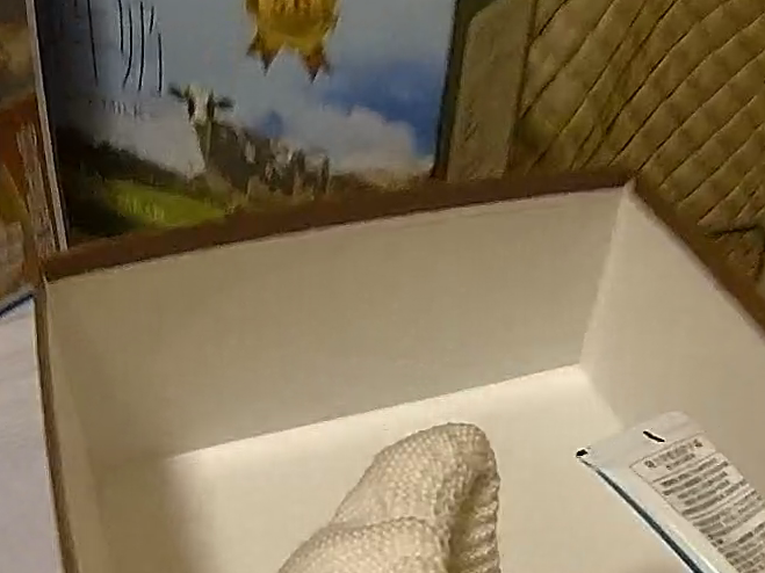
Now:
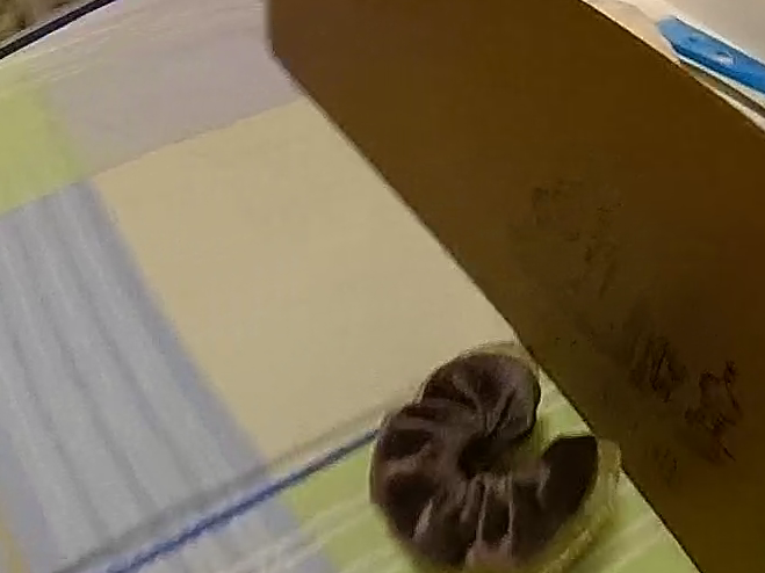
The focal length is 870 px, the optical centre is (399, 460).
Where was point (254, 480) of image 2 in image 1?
out of view
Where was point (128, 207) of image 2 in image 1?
out of view
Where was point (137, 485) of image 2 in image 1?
out of view
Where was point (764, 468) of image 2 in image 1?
out of view
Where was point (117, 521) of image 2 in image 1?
out of view
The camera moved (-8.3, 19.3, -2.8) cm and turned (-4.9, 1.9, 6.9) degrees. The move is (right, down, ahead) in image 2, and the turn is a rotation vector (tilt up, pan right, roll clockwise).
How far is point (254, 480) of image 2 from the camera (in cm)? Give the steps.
Same point in image 1: out of view, so can't triangulate
Depth by eye ≈ 24.2 cm
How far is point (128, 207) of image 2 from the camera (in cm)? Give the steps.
Same point in image 1: out of view, so can't triangulate
Depth by eye ≈ 31.4 cm
